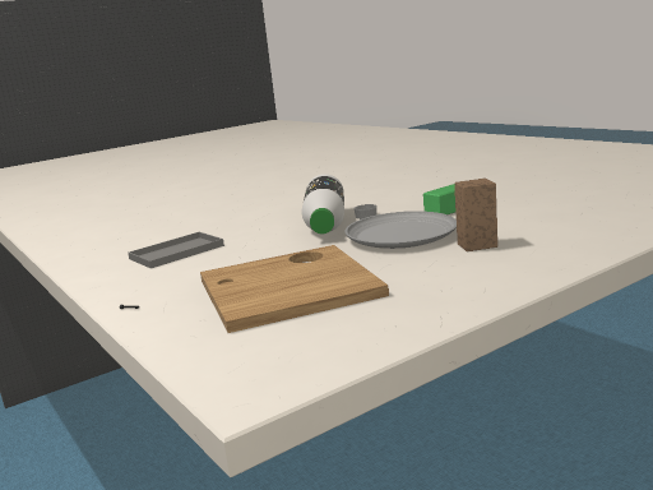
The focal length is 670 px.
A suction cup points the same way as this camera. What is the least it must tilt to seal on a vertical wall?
17°.
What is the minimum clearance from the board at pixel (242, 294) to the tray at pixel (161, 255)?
4 in.
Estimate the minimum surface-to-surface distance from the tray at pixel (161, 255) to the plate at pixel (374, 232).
6 in.
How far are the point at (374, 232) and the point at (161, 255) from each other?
11 in.
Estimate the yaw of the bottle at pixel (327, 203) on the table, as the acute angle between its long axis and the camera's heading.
3°.
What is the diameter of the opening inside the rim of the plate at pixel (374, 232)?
5 in.
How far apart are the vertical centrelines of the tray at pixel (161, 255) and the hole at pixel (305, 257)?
8 in.
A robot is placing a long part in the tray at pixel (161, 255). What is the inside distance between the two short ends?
4 in.
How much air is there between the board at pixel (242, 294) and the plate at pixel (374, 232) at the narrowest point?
1 in.
